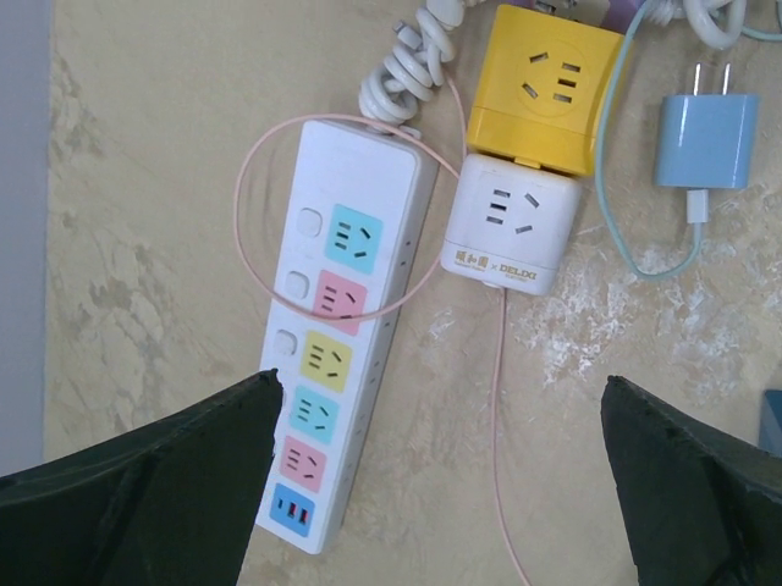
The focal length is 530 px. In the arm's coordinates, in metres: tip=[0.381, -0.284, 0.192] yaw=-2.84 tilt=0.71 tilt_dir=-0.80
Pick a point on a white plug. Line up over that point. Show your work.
White plug: at (513, 210)
Spot straight below the gripper: (543, 293)
Offset right in the picture ≈ -0.013 m
Offset up in the picture ≈ 0.041 m
Picture right, in the arm's axes = (cos(yaw), sin(yaw)) = (cos(-2.84), sin(-2.84)) = (-0.955, -0.297)
Picture up, in the arm's axes = (-sin(yaw), cos(yaw)) = (0.297, -0.955)
Move = offset right × picture right + offset up × picture up = -0.013 × (-0.955, -0.297) + 0.041 × (0.297, -0.955) = (0.025, -0.035) m
Target = tip + move = (0.381, -0.284) + (0.025, -0.035) = (0.406, -0.319) m
Length of the move = √(0.025² + (-0.035)²) = 0.043 m
Lined up before the move (within 0.02 m)? 0.043 ≥ 0.02, so no
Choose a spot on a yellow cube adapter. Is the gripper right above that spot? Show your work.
Yellow cube adapter: at (550, 57)
Spot straight below the gripper: (543, 293)
Offset right in the picture ≈ 0.002 m
Offset up in the picture ≈ 0.108 m
Picture right, in the arm's axes = (cos(yaw), sin(yaw)) = (cos(-2.84), sin(-2.84)) = (-0.955, -0.297)
Picture up, in the arm's axes = (-sin(yaw), cos(yaw)) = (0.297, -0.955)
Move = offset right × picture right + offset up × picture up = 0.002 × (-0.955, -0.297) + 0.108 × (0.297, -0.955) = (0.030, -0.104) m
Target = tip + move = (0.381, -0.284) + (0.030, -0.104) = (0.411, -0.388) m
Length of the move = √(0.030² + (-0.104)²) = 0.108 m
Lined up (within 0.02 m)? 0.108 ≥ 0.02, so no
